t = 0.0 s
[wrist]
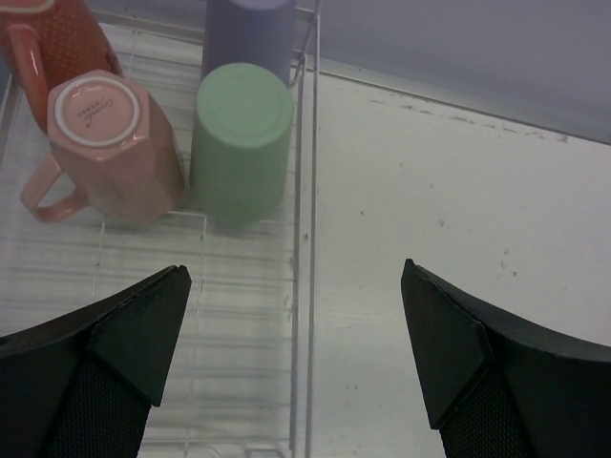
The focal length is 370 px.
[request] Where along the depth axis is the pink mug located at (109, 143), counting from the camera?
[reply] I'd say 0.221 m.
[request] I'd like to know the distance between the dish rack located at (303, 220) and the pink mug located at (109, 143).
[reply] About 0.214 m.
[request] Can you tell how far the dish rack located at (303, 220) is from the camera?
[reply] The dish rack located at (303, 220) sits about 0.399 m away.
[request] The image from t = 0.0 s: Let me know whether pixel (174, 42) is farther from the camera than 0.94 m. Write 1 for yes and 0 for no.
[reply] 0
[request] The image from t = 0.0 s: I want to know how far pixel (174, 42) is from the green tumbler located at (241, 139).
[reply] Somewhere around 0.275 m.
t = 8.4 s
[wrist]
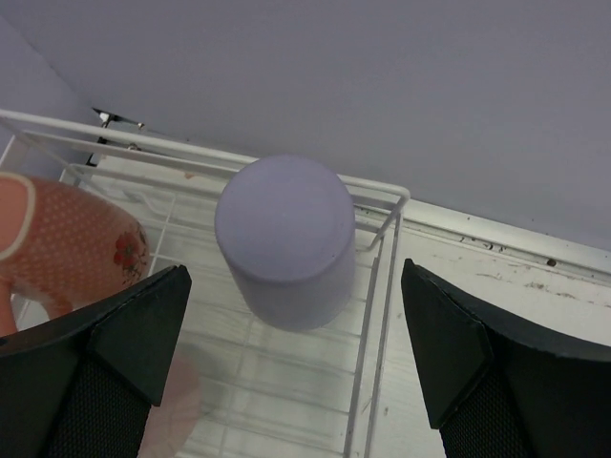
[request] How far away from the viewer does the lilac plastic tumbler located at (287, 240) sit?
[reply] Close to 0.154 m.
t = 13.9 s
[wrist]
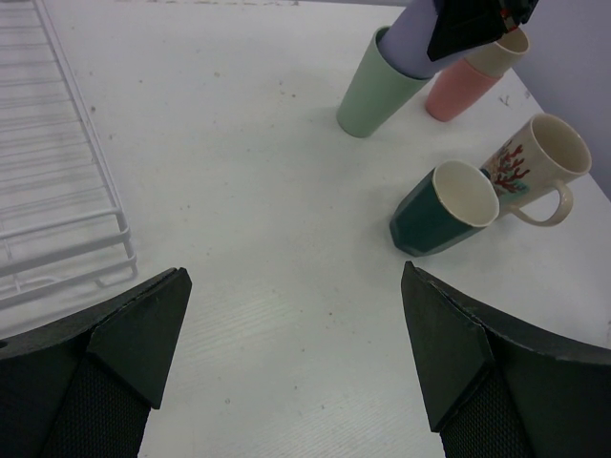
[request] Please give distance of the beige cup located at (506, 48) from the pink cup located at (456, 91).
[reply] Estimated: 0.083 m.
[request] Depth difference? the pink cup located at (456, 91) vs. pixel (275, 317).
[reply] by 0.175 m
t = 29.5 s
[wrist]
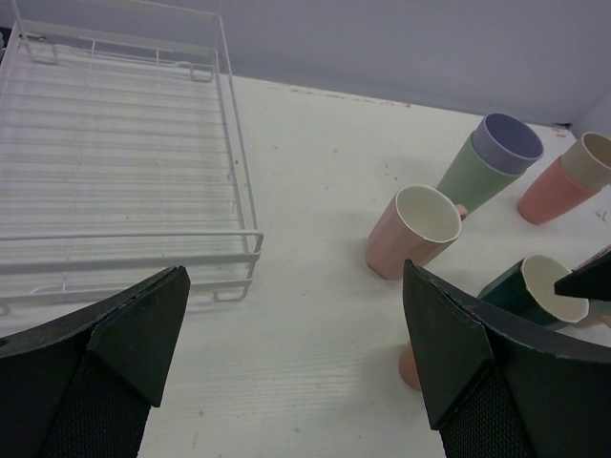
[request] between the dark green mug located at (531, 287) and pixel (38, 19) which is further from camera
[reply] Looks like pixel (38, 19).
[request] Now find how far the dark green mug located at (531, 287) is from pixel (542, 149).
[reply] My estimate is 0.187 m.
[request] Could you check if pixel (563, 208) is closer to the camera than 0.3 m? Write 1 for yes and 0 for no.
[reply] 0
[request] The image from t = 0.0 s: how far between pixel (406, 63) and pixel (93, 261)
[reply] The distance is about 0.424 m.
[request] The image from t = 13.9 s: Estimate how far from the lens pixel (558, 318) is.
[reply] Looks like 0.509 m.
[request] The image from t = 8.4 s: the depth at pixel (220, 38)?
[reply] That's 0.219 m.
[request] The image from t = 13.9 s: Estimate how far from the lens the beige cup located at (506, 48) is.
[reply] About 0.520 m.
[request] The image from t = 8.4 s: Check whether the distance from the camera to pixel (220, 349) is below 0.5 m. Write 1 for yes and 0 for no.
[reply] 1
